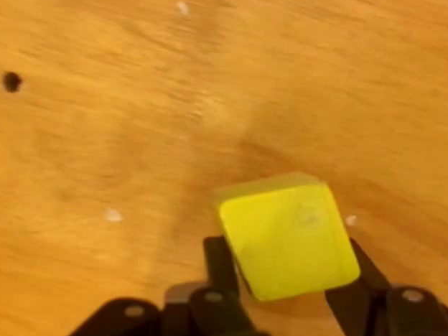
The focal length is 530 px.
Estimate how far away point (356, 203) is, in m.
0.24
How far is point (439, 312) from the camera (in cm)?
12.0
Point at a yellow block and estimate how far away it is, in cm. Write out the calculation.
Pixel: (285, 233)
Edge pixels: (233, 251), (340, 219)
Apparent size = sqrt((340 - 233)^2 + (251 - 219)^2) = 112 px
Actual size ≈ 3.0 cm
Distance from the camera = focal length * actual size / apparent size = 530 * 3.0 / 112 = 14.2 cm
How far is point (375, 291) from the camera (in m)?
0.13
